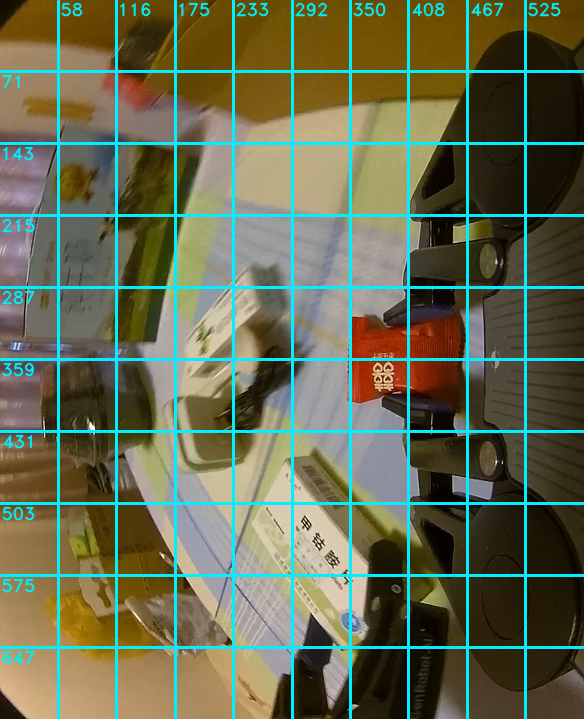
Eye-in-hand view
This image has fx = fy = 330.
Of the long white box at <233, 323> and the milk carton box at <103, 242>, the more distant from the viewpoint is the milk carton box.
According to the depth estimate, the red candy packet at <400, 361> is 13 cm from the camera.
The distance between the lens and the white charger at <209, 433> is 25 cm.
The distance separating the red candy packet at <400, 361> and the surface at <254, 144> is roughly 28 cm.
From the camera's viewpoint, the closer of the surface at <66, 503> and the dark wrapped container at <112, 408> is the dark wrapped container at <112, 408>.
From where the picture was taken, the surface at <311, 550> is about 18 cm away.
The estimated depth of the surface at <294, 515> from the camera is 20 cm.
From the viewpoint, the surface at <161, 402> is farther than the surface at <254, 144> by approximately 15 cm.
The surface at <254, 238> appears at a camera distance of 27 cm.
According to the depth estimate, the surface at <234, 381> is 29 cm from the camera.
